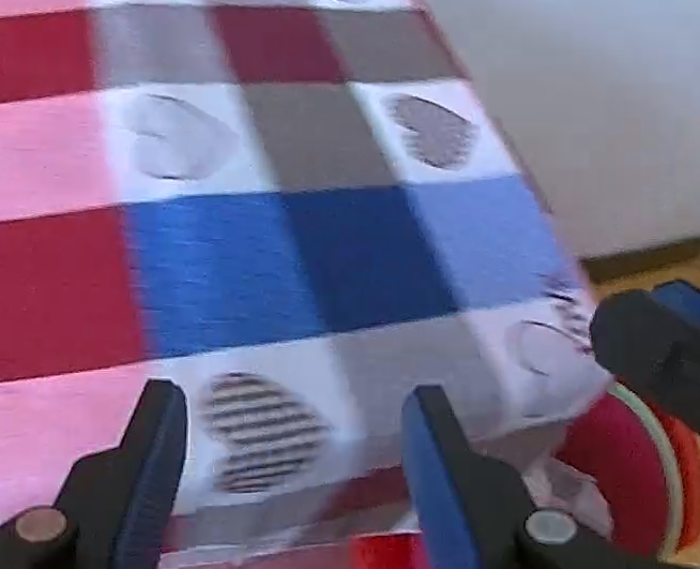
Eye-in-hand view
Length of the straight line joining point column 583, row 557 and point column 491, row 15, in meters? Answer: 0.655 m
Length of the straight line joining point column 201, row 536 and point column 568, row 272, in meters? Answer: 0.234 m
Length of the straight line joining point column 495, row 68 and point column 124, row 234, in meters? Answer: 0.555 m
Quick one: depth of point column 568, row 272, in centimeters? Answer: 35.3 cm
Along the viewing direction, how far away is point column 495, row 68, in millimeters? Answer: 717 mm
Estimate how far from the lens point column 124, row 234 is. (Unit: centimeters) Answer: 28.6 cm
